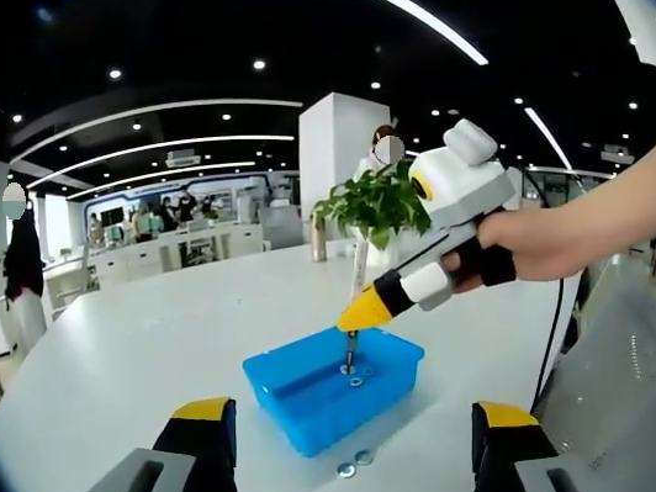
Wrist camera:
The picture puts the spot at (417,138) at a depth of 416.6 centimetres.
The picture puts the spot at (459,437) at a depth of 17.6 centimetres.
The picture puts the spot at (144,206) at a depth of 395.3 centimetres.
